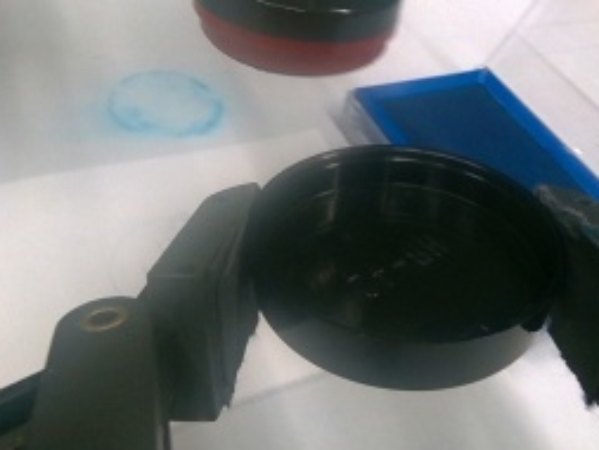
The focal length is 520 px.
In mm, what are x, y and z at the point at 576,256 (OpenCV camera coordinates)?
(46, 5, 82)

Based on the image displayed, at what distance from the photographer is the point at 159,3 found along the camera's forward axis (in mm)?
284

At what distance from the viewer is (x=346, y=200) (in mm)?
123

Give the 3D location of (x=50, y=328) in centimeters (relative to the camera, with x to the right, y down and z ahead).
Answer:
(-7.5, 3.1, 16.6)

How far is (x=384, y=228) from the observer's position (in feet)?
0.374

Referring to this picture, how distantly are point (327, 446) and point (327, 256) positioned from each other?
0.077 meters

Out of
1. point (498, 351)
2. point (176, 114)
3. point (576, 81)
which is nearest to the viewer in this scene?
point (498, 351)

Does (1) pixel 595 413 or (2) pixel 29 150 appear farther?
(2) pixel 29 150

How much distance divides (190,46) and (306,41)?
0.172 m

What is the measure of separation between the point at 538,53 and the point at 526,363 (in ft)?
0.748

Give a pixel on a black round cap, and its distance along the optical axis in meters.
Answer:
[398,264], 0.100 meters

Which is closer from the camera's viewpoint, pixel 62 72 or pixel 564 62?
pixel 62 72

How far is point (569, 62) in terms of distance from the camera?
1.037ft

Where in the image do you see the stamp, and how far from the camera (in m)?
[299,3], 0.107 m

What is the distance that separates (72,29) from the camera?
0.259 meters

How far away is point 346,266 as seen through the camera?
0.100 metres

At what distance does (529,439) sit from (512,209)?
9.6cm

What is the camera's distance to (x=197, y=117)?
23.3 centimetres

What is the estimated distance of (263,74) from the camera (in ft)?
0.847
